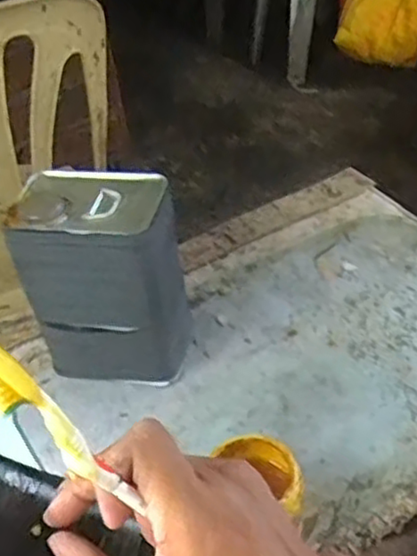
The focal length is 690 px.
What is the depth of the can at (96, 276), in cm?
79.3
